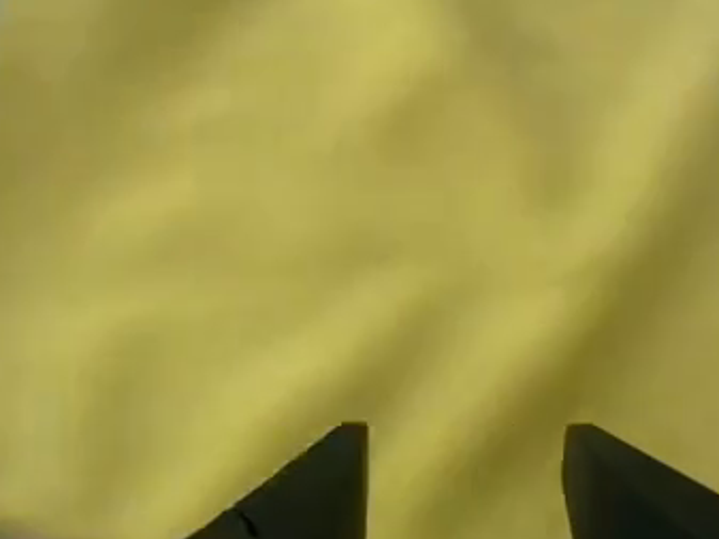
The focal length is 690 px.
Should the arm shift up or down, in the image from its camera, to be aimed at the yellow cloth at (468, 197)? up
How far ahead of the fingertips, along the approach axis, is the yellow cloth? 126 millimeters
